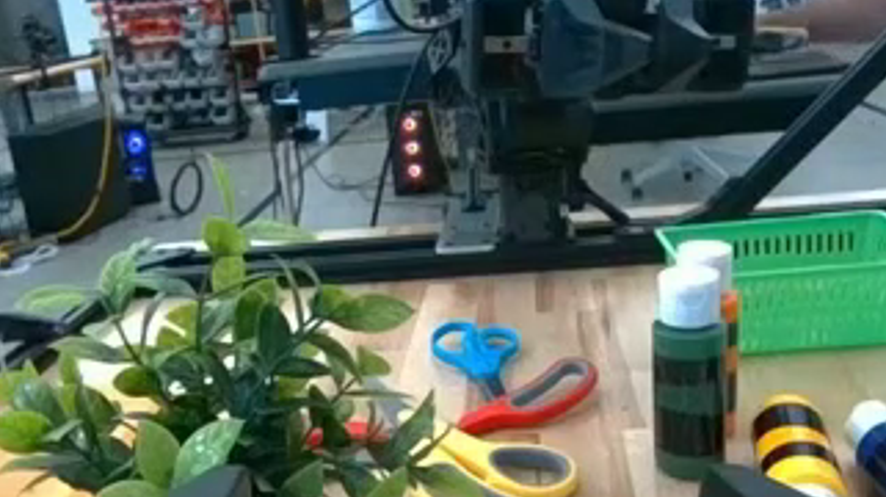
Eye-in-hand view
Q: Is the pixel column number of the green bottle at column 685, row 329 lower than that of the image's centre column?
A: no
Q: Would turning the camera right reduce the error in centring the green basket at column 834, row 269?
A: yes
